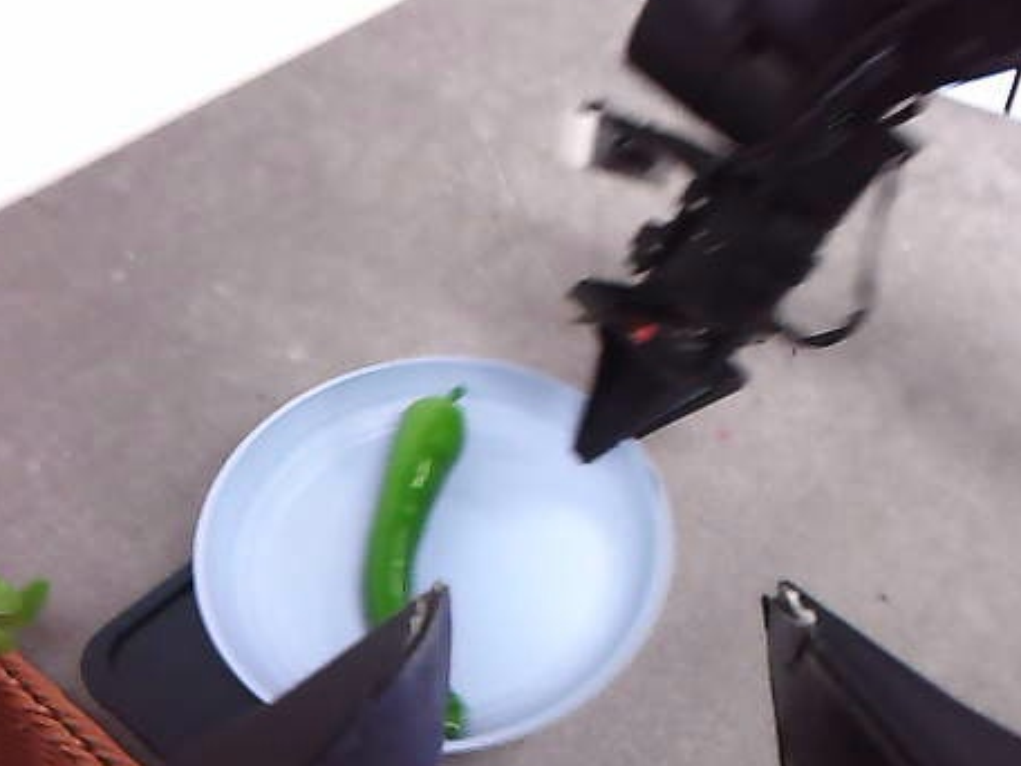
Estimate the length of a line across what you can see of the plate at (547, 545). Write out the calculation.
Physical size ≈ 22.9 cm
Edges: (212, 485), (658, 604)
Size in the image = √((658 - 212)² + (604 - 485)²) = 462 px
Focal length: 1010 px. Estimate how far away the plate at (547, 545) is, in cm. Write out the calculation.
Depth = focal length × physical size / size in the image = 1010 × 22.9 / 462 = 50.1 cm
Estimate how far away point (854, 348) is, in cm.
66.1
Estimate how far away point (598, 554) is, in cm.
52.3
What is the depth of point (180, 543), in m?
0.529
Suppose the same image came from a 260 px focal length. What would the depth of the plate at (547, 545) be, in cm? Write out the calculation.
Depth = focal length × physical size / size in the image = 260 × 22.9 / 462 = 12.9 cm
